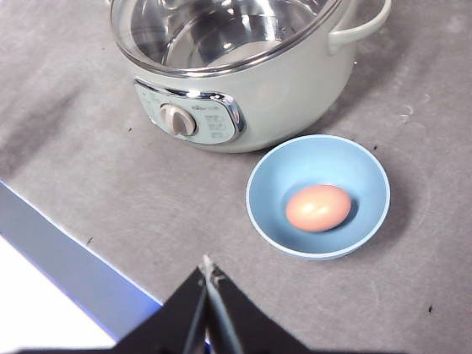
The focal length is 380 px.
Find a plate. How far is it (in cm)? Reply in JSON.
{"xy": [295, 173], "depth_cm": 37.9}
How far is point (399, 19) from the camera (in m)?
0.47
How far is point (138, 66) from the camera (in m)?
0.35
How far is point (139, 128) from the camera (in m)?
0.50
